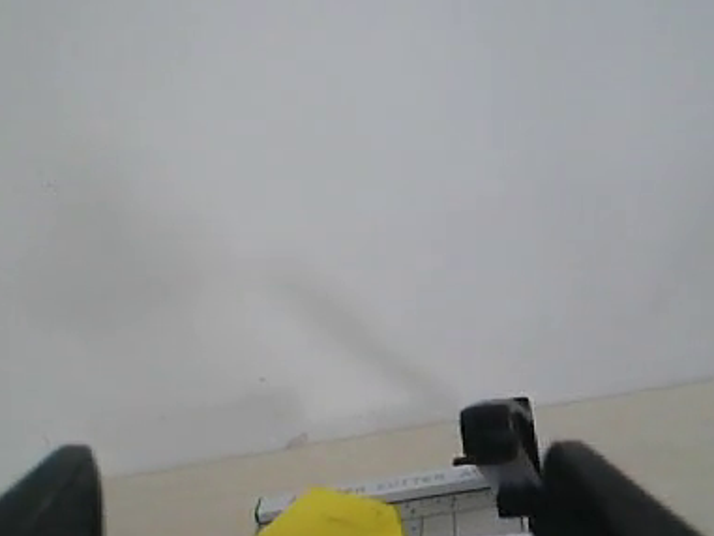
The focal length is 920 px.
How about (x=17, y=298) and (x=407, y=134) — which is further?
(x=17, y=298)

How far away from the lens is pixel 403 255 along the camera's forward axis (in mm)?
712

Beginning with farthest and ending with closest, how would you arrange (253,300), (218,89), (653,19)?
(253,300), (218,89), (653,19)

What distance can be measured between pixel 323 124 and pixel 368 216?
0.08m

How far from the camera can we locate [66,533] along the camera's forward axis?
101 mm

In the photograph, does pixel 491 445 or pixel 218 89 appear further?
pixel 218 89

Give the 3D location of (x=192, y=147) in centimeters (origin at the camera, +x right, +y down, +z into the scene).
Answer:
(-12.5, -9.2, 69.6)

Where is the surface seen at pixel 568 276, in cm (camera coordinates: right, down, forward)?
(15.9, 0.6, 70.3)

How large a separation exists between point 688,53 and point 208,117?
1.112ft

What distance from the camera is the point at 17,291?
2.503ft

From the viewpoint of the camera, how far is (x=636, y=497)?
0.338 feet

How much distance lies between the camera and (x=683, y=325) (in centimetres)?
70.9

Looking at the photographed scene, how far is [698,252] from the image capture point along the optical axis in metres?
0.69

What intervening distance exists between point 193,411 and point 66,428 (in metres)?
0.12

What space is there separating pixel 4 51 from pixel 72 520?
0.65 metres

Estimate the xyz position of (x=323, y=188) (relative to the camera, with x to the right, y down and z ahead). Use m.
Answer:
(-0.026, -0.060, 0.698)

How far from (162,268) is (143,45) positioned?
17.8 cm

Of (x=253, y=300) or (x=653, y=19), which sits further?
(x=253, y=300)

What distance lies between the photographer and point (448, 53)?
648 mm

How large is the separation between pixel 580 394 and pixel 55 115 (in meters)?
0.46

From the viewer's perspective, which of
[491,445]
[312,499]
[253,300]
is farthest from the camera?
[253,300]

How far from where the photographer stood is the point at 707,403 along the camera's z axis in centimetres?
68.7

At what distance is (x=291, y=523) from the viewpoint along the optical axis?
0.50 m
